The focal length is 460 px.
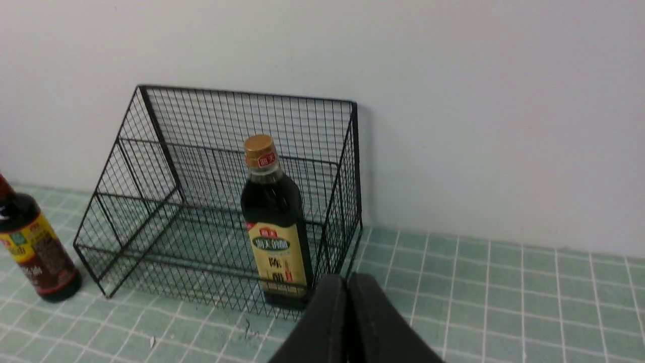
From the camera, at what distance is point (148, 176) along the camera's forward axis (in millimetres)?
873

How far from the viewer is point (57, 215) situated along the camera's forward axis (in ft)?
3.038

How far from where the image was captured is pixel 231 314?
0.671m

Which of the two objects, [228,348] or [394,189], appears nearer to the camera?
[228,348]

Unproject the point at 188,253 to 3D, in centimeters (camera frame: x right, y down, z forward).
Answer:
(-24.5, 10.9, 78.3)

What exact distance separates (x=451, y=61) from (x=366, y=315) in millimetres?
522

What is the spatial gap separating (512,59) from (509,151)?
12.9 cm

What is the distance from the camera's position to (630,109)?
0.536 m

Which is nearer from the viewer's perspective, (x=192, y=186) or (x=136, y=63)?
(x=136, y=63)

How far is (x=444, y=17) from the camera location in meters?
0.531

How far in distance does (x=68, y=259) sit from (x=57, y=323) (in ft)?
0.318

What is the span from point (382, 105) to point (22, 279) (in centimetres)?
68.5

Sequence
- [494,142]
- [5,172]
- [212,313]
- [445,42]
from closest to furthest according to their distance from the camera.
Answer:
[445,42], [494,142], [212,313], [5,172]

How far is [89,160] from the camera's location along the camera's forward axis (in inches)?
35.22

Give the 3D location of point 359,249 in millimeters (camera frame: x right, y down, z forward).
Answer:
(44, 98, 743)

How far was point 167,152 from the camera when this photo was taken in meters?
0.815

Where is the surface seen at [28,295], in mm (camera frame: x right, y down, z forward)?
(-504, 175, 763)

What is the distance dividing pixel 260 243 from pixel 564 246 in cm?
45.7

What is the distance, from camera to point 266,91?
26.39 inches

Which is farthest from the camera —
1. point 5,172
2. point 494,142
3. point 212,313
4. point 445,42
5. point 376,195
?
point 5,172

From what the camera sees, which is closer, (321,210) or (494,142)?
(494,142)

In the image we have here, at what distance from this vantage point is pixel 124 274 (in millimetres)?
764

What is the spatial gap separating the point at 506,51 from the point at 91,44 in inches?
23.75
